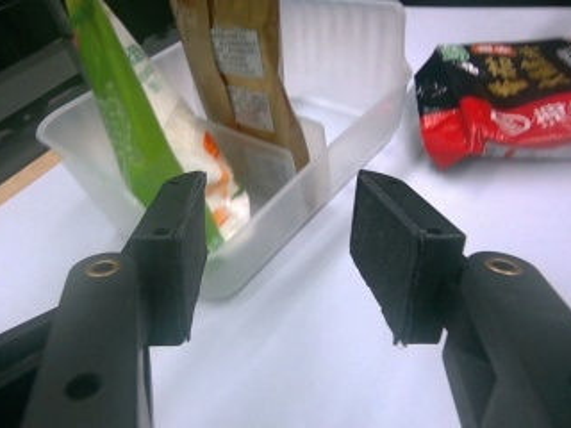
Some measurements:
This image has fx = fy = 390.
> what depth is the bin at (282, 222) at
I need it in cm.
23.3
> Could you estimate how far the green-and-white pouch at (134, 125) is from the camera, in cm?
16.4
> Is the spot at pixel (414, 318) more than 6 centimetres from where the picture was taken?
yes
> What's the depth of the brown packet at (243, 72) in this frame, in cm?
20.7
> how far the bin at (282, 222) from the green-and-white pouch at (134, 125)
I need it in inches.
4.1
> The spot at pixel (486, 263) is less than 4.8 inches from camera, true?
yes
